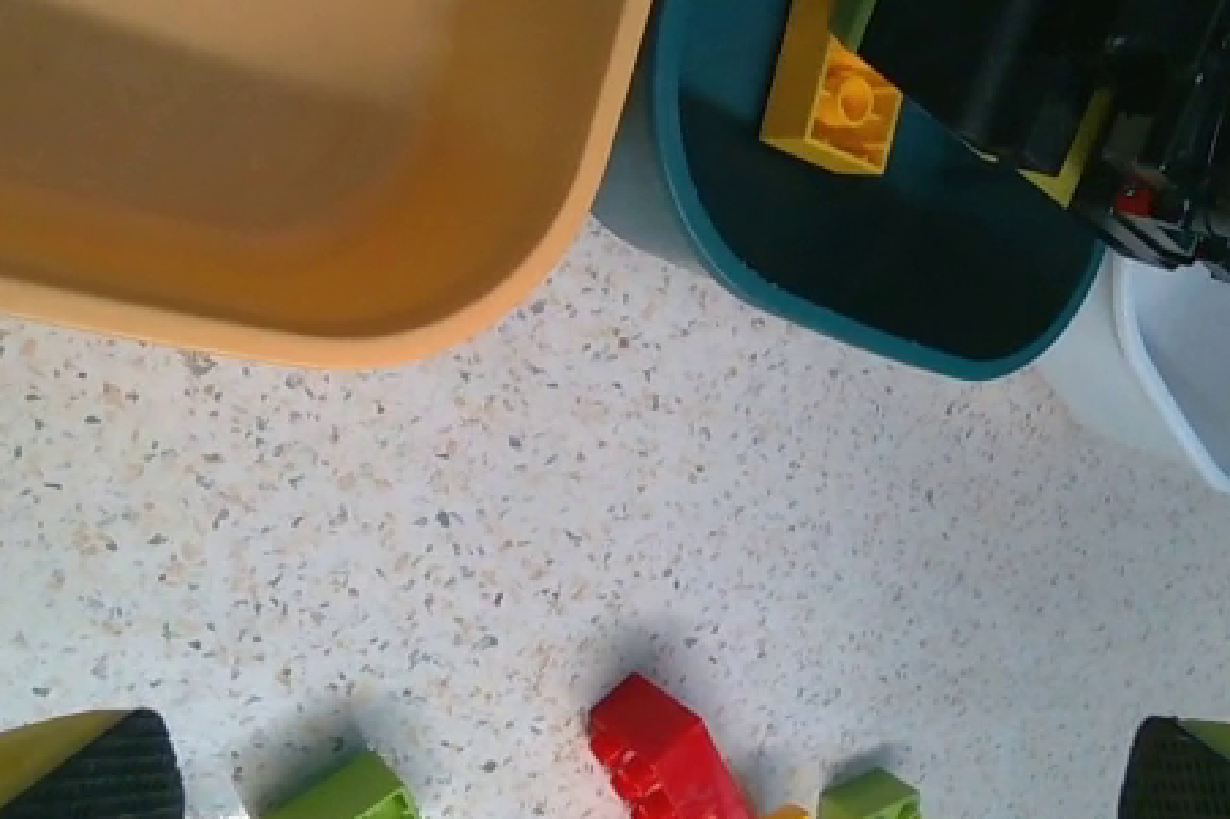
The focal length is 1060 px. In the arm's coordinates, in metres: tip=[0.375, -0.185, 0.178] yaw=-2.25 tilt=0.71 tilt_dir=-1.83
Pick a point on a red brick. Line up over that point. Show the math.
Red brick: at (678, 776)
Where the gripper would land: (170, 413)
Offset right in the picture ≈ 0.113 m
Offset up in the picture ≈ -0.112 m
Picture right, in the arm's axes = (cos(yaw), sin(yaw)) = (cos(-2.25), sin(-2.25)) = (-0.628, -0.778)
Picture up, in the arm's axes = (-sin(yaw), cos(yaw)) = (0.778, -0.628)
Move = offset right · picture right + offset up · picture up = 0.113 · (-0.628, -0.778) + (-0.112) · (0.778, -0.628) = (-0.158, -0.018) m
New position = tip + move = (0.375, -0.185) + (-0.158, -0.018) = (0.217, -0.203) m
Distance to move = √((-0.158)² + (-0.018)²) = 0.159 m
Lined up already (within 0.02 m)? 0.159 ≥ 0.02, so no
